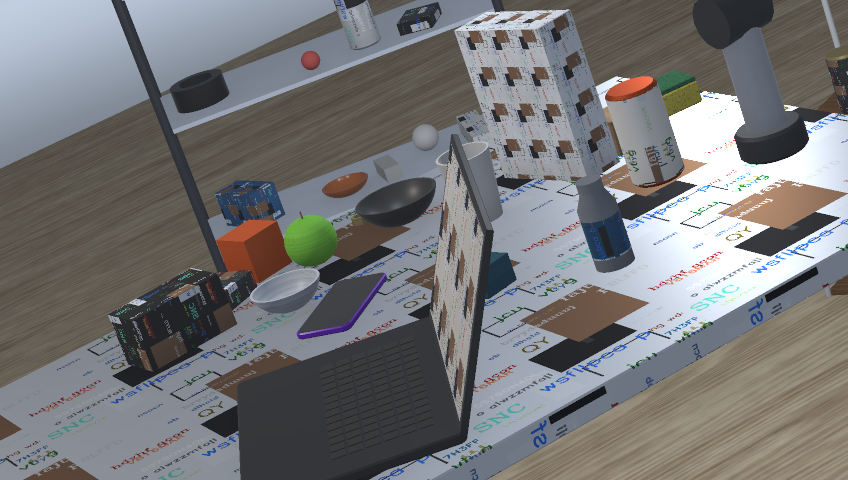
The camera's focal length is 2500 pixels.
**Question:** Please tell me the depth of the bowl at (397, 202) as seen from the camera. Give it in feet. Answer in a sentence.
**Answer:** It's 10.7 feet away.

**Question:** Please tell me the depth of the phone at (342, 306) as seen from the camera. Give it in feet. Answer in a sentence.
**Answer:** It's 9.8 feet away.

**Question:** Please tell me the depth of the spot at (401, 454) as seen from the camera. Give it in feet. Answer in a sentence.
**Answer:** It's 8.3 feet away.

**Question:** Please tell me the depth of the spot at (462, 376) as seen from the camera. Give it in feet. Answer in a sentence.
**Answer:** It's 8.3 feet away.

